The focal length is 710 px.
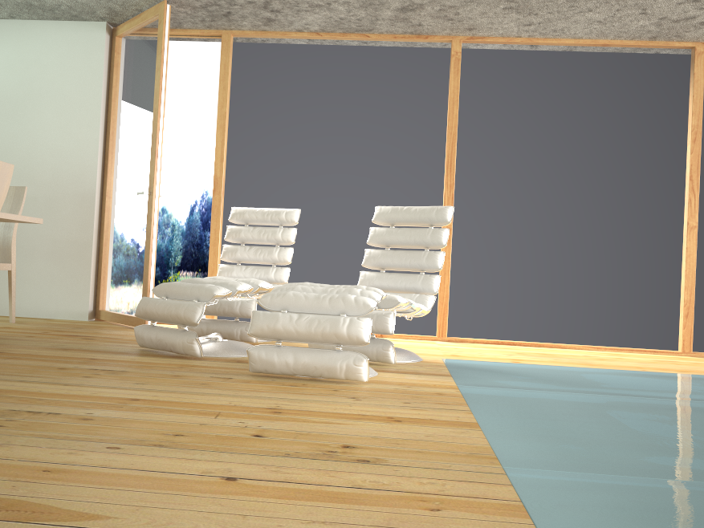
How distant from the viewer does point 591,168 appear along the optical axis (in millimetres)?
5650

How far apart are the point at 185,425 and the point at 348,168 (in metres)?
3.84

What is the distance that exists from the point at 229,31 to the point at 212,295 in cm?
294

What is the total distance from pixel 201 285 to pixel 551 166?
10.3 ft

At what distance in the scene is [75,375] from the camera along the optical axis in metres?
3.01

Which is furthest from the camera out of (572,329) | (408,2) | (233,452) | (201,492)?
(572,329)

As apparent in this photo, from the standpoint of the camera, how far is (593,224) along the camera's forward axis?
18.5 feet

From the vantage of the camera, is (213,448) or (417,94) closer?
(213,448)

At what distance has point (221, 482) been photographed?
5.33 feet

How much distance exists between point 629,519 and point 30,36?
232 inches

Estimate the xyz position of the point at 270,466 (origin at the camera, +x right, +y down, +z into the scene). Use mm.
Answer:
(-203, 507, 1780)

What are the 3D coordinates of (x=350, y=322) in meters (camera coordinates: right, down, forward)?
(-0.01, 0.26, 3.18)

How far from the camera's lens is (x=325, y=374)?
3.19 m

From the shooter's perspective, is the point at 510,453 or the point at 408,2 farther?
the point at 408,2

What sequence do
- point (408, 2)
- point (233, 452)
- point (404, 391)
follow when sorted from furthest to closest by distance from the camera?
point (408, 2) > point (404, 391) > point (233, 452)

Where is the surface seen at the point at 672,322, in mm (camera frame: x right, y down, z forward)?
(2489, 452, 5591)

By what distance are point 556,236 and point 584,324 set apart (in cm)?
73

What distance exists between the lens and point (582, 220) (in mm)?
5646

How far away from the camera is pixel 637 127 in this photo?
222 inches

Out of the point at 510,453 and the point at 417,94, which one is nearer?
the point at 510,453

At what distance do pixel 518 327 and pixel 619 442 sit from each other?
340 cm

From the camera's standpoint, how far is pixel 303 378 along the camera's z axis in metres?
3.29

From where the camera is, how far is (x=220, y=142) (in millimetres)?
5820
